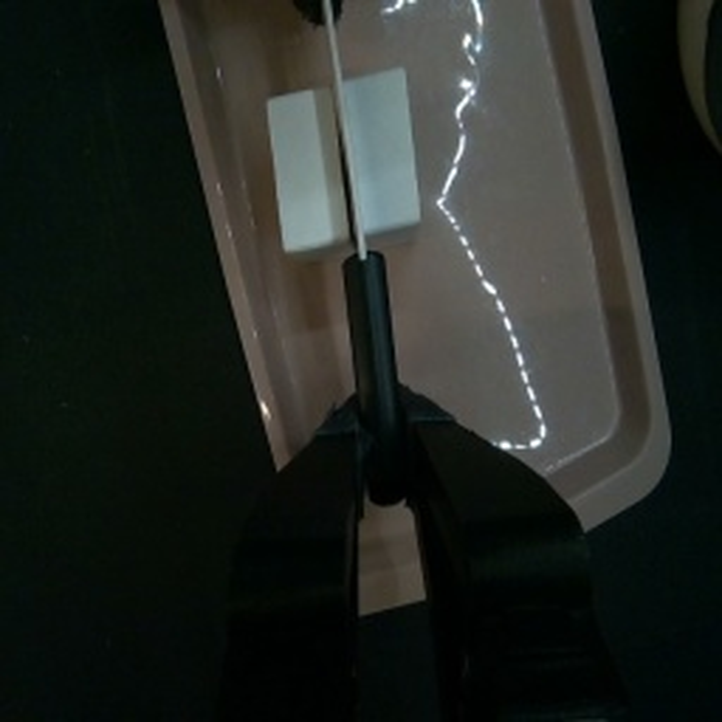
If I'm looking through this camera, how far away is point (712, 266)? about 0.180 m
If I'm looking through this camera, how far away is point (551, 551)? about 0.072 m
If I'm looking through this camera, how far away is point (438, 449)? about 0.100 m
